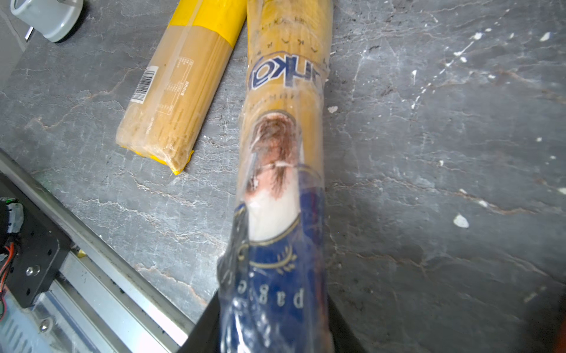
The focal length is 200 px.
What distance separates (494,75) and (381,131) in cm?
8.0

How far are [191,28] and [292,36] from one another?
12.8 cm

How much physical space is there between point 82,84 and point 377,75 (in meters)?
0.37

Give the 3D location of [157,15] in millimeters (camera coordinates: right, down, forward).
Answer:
(-148, -200, 261)

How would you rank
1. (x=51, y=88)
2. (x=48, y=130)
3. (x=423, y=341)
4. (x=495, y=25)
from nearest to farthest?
(x=423, y=341)
(x=495, y=25)
(x=48, y=130)
(x=51, y=88)

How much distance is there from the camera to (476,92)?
5.49 inches

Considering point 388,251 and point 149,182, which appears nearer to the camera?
point 388,251

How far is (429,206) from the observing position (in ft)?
0.43

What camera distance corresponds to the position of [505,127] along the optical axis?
5.14 inches

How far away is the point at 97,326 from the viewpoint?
0.18 metres

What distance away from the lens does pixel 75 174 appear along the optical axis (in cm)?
23.9

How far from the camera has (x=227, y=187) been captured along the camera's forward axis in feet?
0.58

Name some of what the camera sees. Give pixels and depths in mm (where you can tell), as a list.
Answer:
- clear pasta bag (283,128)
- aluminium rail (101,275): 195 mm

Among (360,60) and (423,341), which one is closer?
(423,341)

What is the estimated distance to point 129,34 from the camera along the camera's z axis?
27.0 cm

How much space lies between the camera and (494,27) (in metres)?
0.14

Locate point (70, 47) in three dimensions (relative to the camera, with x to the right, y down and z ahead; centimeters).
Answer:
(-31.0, -18.8, 30.6)

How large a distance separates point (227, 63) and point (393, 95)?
156mm
